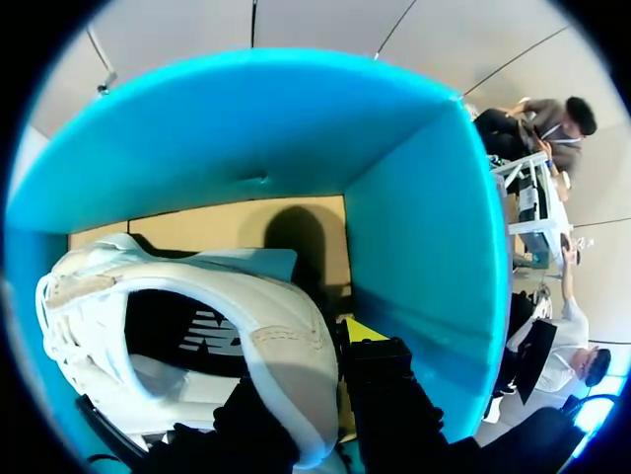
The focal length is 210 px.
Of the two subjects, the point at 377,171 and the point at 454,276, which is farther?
the point at 377,171

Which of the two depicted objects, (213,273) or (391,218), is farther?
(391,218)

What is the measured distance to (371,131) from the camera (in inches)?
3.09

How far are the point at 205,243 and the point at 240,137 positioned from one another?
0.112 metres

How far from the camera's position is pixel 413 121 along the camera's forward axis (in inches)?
2.70

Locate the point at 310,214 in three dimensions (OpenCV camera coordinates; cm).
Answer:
(-1.6, -2.4, 17.3)

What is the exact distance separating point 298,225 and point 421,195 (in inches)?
4.31

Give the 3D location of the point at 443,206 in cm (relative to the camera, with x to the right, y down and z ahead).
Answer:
(4.4, -1.4, 7.1)

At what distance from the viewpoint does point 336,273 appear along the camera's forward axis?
176mm

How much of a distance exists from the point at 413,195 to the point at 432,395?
0.103 meters

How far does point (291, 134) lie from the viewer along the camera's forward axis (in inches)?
2.97

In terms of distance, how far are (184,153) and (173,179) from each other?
31mm

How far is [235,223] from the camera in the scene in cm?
15.7

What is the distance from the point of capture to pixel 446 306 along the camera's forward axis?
2.89 inches

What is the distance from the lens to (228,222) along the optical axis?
15.5 centimetres

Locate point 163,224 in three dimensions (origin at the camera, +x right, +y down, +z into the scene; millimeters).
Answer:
(-146, -16, 139)

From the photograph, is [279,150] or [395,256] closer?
[279,150]

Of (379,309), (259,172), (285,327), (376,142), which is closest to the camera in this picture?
(285,327)

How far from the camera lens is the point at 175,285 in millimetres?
69

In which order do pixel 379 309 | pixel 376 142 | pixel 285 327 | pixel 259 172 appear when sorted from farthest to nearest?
1. pixel 379 309
2. pixel 259 172
3. pixel 376 142
4. pixel 285 327

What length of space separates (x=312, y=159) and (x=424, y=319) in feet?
0.321

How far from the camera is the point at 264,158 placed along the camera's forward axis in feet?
0.303

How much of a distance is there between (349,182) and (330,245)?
0.185ft
